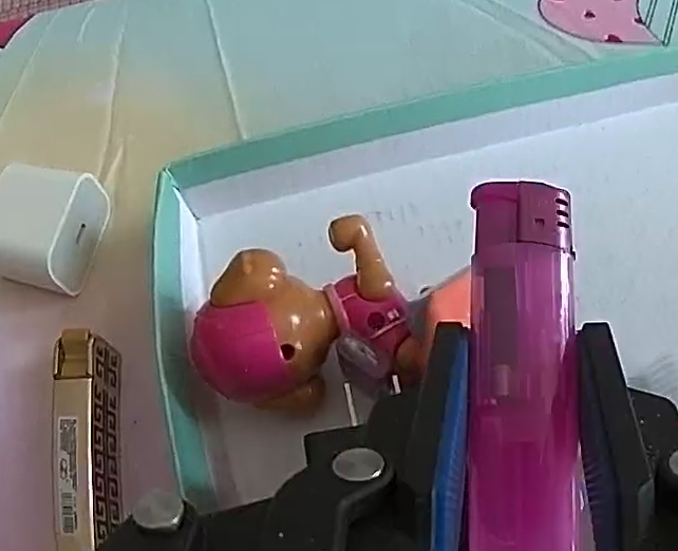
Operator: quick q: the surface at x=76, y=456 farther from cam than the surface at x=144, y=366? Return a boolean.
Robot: false
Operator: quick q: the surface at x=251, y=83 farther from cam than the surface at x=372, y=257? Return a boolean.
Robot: true
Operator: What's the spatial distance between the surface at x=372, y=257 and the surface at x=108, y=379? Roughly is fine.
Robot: 10 cm
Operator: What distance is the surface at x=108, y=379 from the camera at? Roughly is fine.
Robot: 20 cm
